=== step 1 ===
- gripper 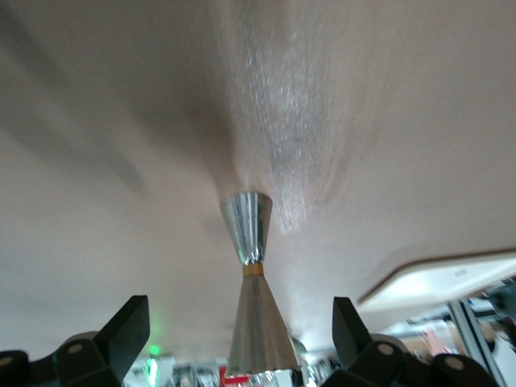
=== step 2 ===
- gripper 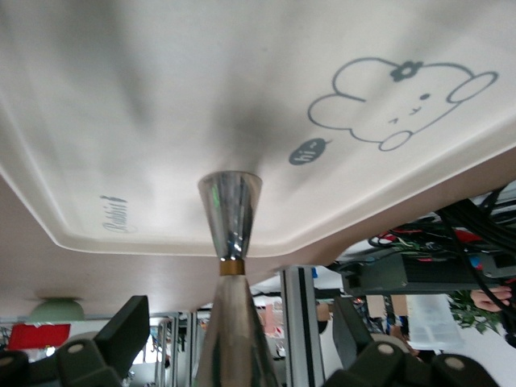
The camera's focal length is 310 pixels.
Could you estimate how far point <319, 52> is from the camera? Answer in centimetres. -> The picture puts point <319, 52> at a depth of 10.3 cm.
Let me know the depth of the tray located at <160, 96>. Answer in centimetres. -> Measured from the camera, the tray located at <160, 96> is 11.9 cm away.
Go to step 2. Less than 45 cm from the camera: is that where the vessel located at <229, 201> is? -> Yes
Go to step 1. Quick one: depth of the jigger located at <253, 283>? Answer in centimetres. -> From where the picture was taken, the jigger located at <253, 283> is about 20.4 cm away.
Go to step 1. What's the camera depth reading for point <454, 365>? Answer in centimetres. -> The camera is separated from point <454, 365> by 9.4 cm.
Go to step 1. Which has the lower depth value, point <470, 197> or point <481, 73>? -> Out of point <470, 197> and point <481, 73>, closest to the camera is point <481, 73>.
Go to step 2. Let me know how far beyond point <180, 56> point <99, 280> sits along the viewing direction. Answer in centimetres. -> How much farther point <99, 280> is than point <180, 56> from the camera: 43.3 cm.
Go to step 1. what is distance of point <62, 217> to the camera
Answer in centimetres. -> The z-distance from the camera to point <62, 217> is 22.5 cm.
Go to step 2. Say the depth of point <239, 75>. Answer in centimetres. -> By my estimate, point <239, 75> is 11.1 cm from the camera.
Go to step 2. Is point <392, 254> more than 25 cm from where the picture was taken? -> Yes
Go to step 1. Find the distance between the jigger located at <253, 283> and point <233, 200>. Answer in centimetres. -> The jigger located at <253, 283> and point <233, 200> are 6.0 cm apart.
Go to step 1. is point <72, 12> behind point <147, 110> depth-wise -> No
